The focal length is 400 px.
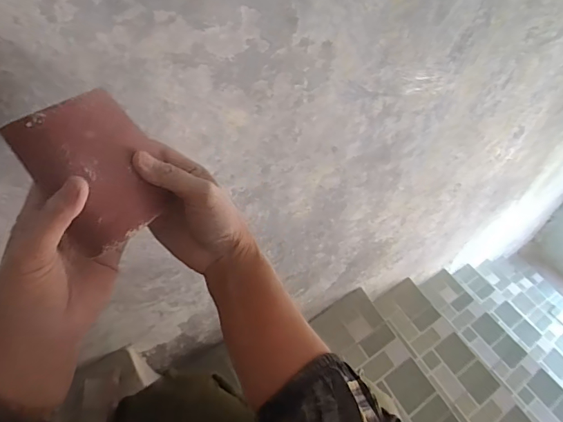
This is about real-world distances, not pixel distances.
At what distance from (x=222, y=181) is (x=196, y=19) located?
20.7cm

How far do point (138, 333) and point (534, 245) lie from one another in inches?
101.56

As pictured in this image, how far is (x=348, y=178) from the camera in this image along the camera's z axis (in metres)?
0.673

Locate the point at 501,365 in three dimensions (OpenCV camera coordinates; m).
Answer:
(0.797, 0.557, 1.413)

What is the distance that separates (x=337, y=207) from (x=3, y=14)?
0.553m

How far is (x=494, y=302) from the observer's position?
1760 mm

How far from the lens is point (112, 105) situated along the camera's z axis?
0.305m

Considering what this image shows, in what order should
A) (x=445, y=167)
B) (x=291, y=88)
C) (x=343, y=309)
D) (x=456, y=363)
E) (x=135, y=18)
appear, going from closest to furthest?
1. (x=135, y=18)
2. (x=291, y=88)
3. (x=445, y=167)
4. (x=343, y=309)
5. (x=456, y=363)

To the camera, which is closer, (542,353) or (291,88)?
(291,88)

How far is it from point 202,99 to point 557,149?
4.707 feet

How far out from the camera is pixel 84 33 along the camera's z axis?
0.313 meters

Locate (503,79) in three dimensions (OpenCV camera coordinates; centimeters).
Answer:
(43.4, -25.7, 71.8)

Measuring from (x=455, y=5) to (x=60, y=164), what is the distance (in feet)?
1.617

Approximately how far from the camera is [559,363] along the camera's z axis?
5.221 ft

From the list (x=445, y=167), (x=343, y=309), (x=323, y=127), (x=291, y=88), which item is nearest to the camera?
(x=291, y=88)

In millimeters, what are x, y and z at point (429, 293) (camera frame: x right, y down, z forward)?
(612, 337, 1625)

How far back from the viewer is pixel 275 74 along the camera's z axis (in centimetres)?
43.0

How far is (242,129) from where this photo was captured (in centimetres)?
46.2

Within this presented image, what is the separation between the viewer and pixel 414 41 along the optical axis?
50.1 centimetres

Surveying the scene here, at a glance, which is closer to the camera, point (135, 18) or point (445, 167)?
point (135, 18)

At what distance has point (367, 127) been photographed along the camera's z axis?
600mm

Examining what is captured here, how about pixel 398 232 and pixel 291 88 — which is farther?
pixel 398 232

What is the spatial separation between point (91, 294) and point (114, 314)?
1.025 ft
